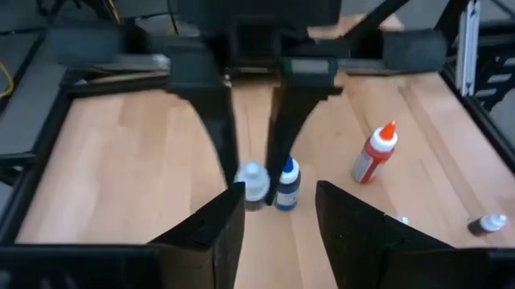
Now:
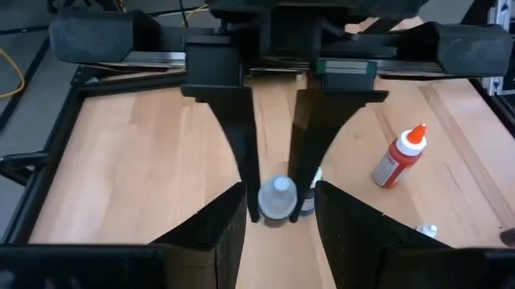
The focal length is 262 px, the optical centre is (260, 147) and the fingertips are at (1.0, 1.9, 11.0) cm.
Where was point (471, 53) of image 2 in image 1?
[411, 53]
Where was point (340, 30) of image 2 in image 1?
[302, 34]
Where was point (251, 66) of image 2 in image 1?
[225, 66]
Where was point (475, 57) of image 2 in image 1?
[415, 56]
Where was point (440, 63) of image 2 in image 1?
[386, 62]
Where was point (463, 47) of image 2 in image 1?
[404, 48]
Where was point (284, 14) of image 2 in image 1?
[247, 23]
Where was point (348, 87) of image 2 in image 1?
[312, 82]
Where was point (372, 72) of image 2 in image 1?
[333, 70]
